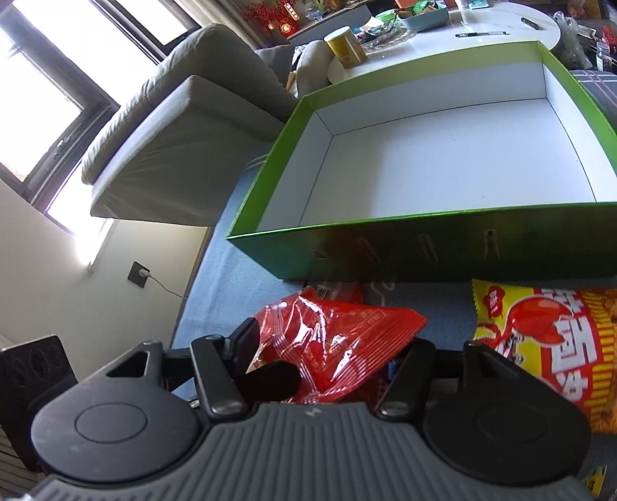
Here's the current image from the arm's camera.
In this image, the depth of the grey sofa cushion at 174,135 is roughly 16.7 inches.
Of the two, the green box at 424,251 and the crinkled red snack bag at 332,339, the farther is the green box.
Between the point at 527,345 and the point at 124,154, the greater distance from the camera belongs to the point at 124,154.
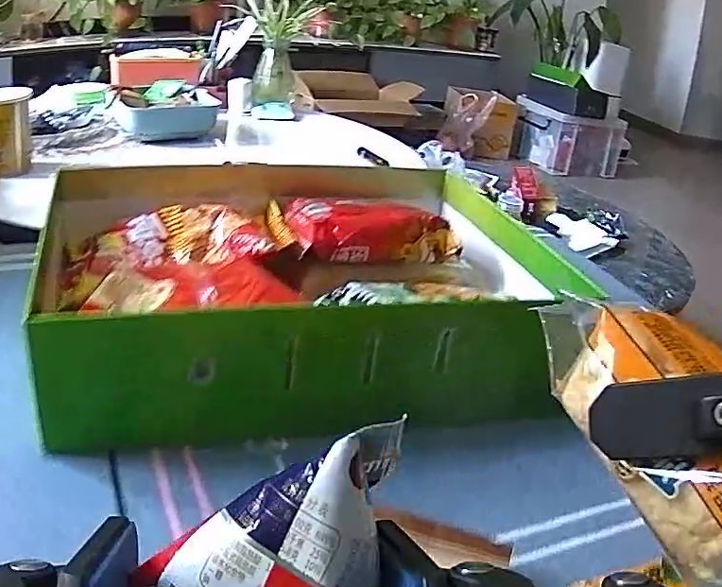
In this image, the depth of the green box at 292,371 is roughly 11.9 inches.
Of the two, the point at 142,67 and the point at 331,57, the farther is the point at 331,57.
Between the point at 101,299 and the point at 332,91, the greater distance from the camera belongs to the point at 332,91.
